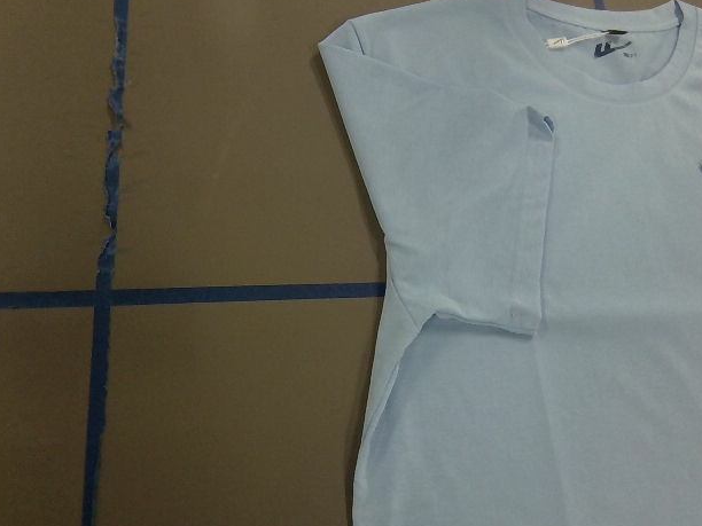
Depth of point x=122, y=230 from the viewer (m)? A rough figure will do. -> 0.34
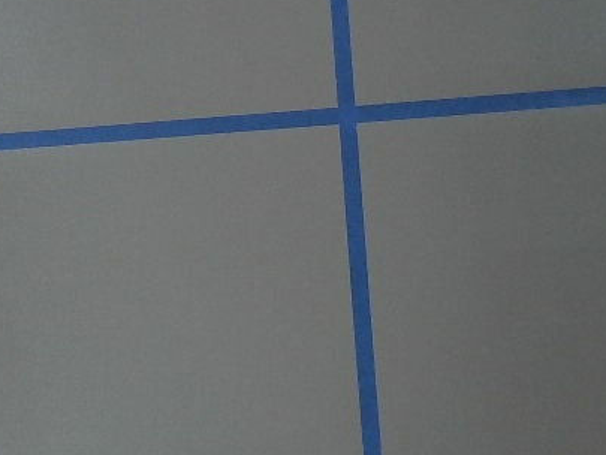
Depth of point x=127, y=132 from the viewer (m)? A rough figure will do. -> 0.40
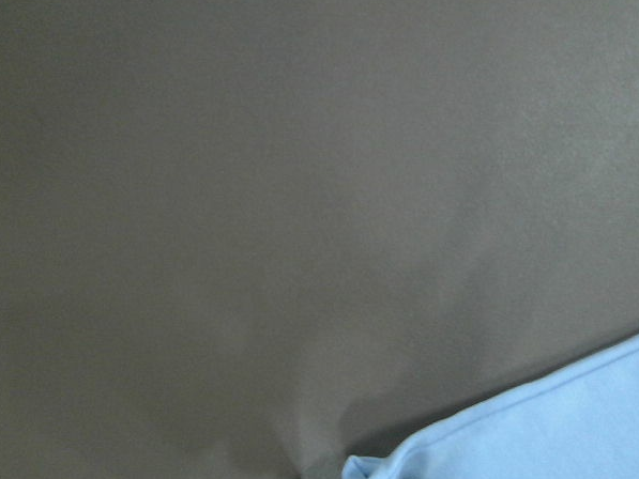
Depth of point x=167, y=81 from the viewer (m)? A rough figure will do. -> 0.15
